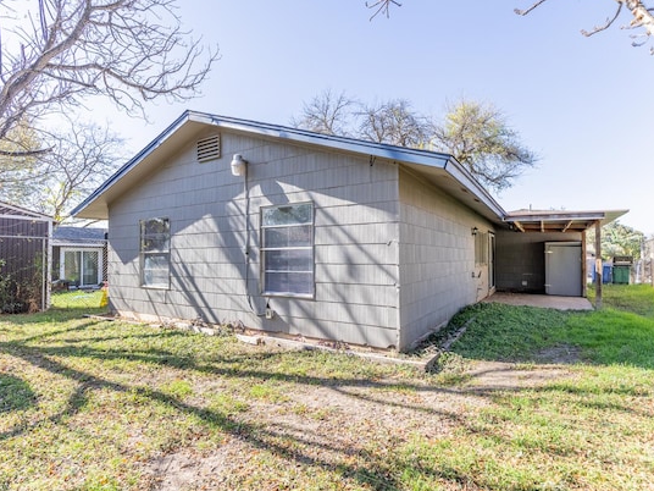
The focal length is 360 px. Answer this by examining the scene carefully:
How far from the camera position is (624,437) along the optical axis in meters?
2.80

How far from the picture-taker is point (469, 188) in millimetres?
6052

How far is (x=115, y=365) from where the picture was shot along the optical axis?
4742mm

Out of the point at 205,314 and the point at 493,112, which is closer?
the point at 205,314

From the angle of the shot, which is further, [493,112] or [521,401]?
[493,112]

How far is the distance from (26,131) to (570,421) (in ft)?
35.5

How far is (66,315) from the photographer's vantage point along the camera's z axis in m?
8.66

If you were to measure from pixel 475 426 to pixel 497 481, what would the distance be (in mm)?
765

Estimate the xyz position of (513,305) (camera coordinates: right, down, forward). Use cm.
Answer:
(457, 149, 889)

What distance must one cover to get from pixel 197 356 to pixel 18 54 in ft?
17.3

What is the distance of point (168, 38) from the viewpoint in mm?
6835

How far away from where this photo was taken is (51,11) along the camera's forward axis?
5404mm

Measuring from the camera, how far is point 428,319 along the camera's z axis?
605cm

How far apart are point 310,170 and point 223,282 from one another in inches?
106

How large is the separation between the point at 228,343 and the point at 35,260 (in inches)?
314

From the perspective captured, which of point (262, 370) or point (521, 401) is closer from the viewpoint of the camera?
point (521, 401)

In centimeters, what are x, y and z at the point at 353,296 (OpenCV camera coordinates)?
(38, 73, 518)

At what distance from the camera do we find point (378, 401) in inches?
142

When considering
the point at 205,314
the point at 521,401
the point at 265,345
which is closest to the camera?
the point at 521,401

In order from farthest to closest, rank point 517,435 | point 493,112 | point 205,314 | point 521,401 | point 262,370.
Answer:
point 493,112 > point 205,314 > point 262,370 > point 521,401 > point 517,435

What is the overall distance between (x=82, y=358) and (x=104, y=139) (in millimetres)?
18850

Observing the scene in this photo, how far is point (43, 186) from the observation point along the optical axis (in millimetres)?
18549

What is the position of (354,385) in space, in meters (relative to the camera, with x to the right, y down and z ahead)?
(0.31, 1.58, 4.04)
